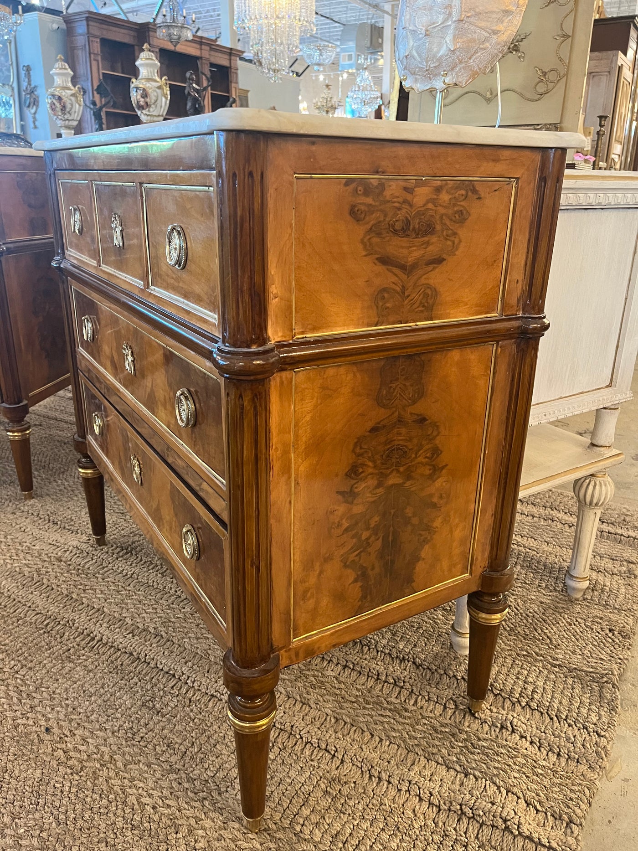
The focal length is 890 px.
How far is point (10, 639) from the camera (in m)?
1.835
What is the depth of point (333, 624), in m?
1.397
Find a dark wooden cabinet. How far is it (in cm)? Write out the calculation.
Location: (309, 370)
Edge pixels: (258, 825), (288, 115)
Size in the image = √((288 − 258)² + (825 − 115)²) = 711 px
True size ≈ 105.0 cm
Distance from the camera = focal length × true size ÷ size in the image = 890 × 105.0 ÷ 711 = 131.4 cm
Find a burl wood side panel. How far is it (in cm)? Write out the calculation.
Location: (383, 479)
Edge pixels: (330, 625), (429, 354)
Size in the image = √((429 − 330)² + (625 − 354)²) = 289 px
True size ≈ 44.0 cm
Distance from the camera = focal length × true size ÷ size in the image = 890 × 44.0 ÷ 289 = 135.5 cm
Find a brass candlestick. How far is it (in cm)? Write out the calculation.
Location: (599, 139)
Edge pixels: (595, 167), (603, 115)
Size in the image = √((603 − 595)² + (167 − 115)²) = 53 px
True size ≈ 22.6 cm
Distance from the camera = focal length × true size ÷ size in the image = 890 × 22.6 ÷ 53 = 379.5 cm
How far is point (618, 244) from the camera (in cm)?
167.4
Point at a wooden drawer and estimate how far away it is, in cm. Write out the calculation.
Location: (160, 504)
Edge pixels: (82, 383), (224, 625)
Size in the image = √((224 − 82)² + (625 − 383)²) = 281 px
True size ≈ 49.1 cm
Distance from the camera = focal length × true size ÷ size in the image = 890 × 49.1 ÷ 281 = 155.5 cm
